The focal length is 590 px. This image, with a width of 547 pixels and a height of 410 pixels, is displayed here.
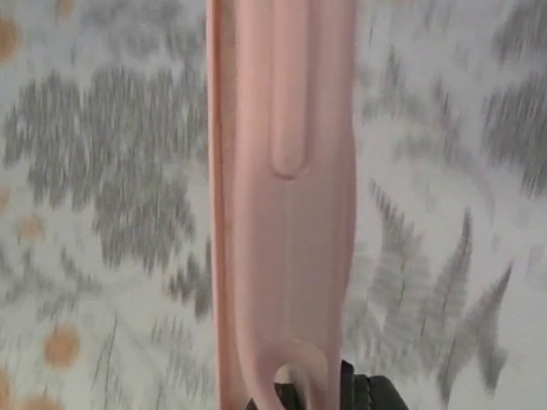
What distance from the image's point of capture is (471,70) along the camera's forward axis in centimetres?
25.0

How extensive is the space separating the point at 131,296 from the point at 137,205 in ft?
0.15

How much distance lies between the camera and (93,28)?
1.100 feet

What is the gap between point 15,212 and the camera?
0.33m

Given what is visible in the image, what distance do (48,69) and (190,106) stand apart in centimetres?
9.8

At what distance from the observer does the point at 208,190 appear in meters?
0.29

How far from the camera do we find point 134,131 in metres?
0.31

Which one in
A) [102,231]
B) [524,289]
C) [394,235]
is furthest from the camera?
[102,231]

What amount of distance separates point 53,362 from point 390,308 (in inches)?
6.87

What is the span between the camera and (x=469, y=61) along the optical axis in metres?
0.25

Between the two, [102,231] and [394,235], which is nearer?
[394,235]

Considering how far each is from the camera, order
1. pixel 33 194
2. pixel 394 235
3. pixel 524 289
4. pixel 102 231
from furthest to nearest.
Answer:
pixel 33 194 → pixel 102 231 → pixel 394 235 → pixel 524 289

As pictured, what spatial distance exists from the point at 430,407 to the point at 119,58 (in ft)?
0.77

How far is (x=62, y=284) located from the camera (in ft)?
1.02

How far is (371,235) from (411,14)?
10.3 cm

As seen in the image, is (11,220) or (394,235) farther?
(11,220)

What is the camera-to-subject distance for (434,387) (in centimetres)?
23.3

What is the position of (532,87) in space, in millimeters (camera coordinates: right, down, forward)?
(108, -49, 239)

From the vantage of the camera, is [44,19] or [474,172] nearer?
[474,172]

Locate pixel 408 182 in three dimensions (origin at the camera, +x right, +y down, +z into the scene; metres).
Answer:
(0.059, -0.010, 0.252)

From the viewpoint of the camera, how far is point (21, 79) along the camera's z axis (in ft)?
1.14

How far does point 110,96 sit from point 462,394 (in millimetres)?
228

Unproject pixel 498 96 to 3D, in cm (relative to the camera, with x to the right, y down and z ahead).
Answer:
(9.5, -4.6, 24.4)
